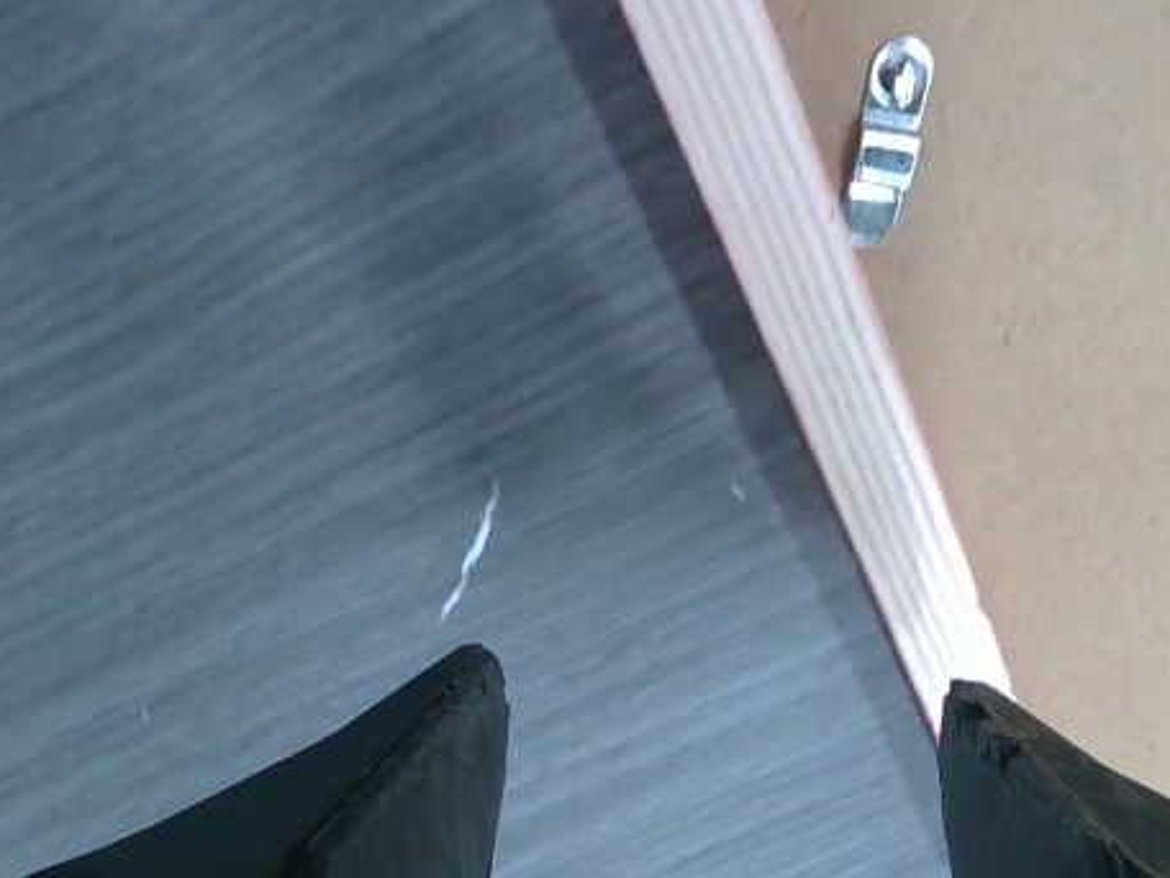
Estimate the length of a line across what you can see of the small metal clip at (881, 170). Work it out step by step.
Real size ≈ 2.7 cm
Opposite edges: (866, 248), (908, 37)
Apparent size = √((908 - 866)² + (248 - 37)²) = 215 px
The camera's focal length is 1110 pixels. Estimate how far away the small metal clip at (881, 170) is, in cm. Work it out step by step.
Depth = focal length · real size / apparent size = 1110 · 2.7 / 215 = 13.9 cm
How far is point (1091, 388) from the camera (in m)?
0.170
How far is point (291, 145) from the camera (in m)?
0.137
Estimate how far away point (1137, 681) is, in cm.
20.1
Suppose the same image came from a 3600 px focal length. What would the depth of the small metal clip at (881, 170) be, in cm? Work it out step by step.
Depth = focal length · real size / apparent size = 3600 · 2.7 / 215 = 45.2 cm
